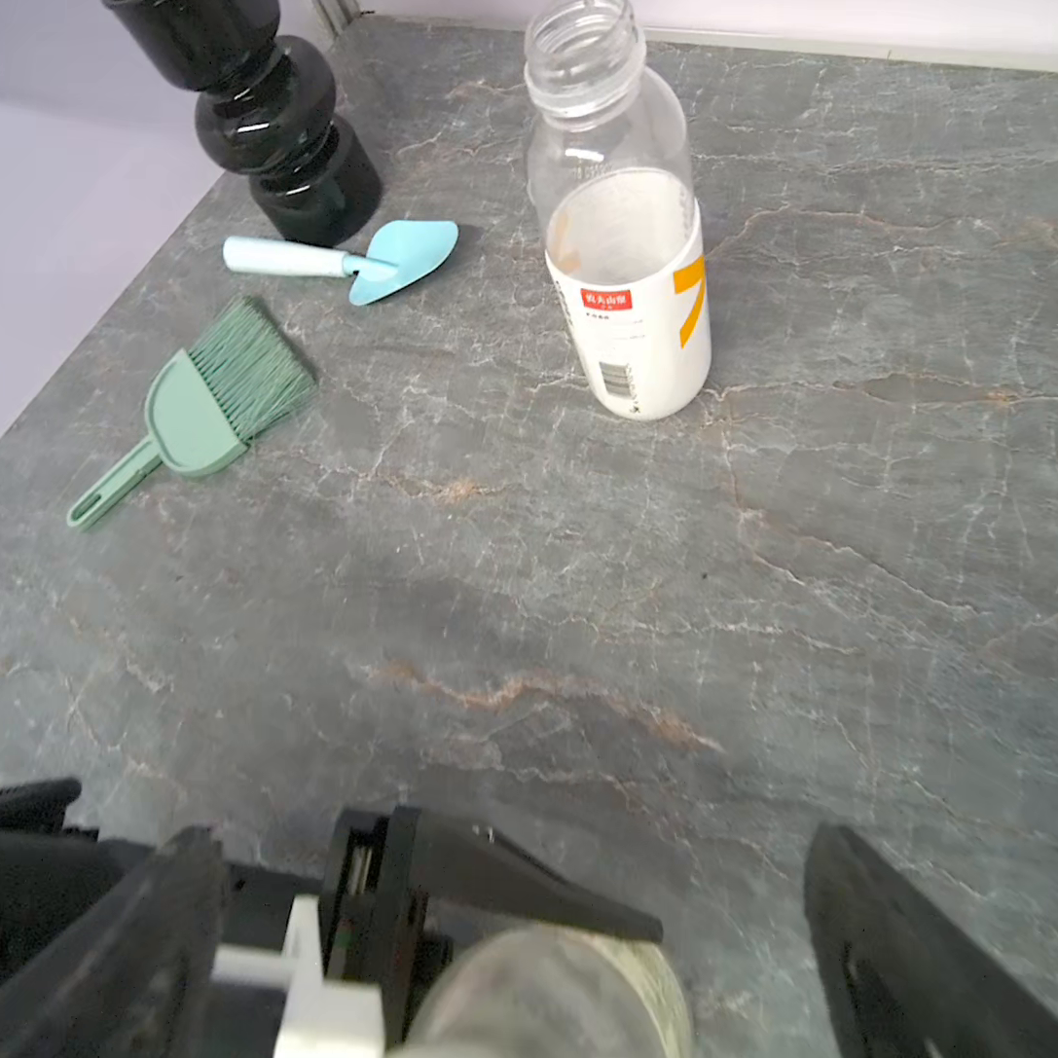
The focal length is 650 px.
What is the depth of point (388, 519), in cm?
38.4
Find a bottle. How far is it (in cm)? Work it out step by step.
Location: (610, 159)
Edge pixels: (539, 216), (693, 193)
Span in the image = sqrt((693 - 539)**2 + (216 - 193)**2) = 156 px
Real span ~ 6.0 cm
Depth = focal length * real span / span in the image = 650 * 6.0 / 156 = 25.0 cm
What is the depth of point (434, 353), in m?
0.43
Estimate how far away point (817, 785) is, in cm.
26.2
